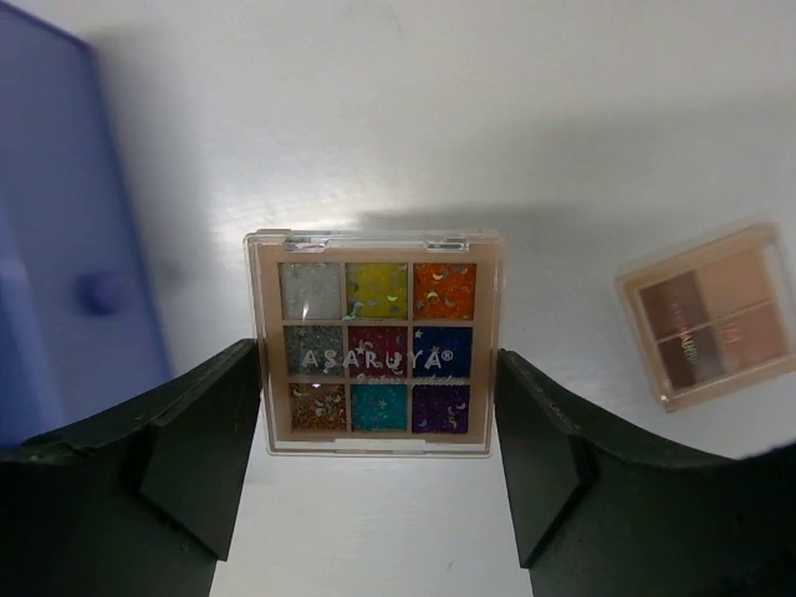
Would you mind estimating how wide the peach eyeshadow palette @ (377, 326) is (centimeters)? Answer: 6.6 cm
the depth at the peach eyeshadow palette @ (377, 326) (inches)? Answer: 5.2 in
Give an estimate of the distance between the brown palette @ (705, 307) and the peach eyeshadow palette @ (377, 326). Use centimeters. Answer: 17.4 cm
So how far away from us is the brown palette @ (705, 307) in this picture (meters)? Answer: 0.224 m
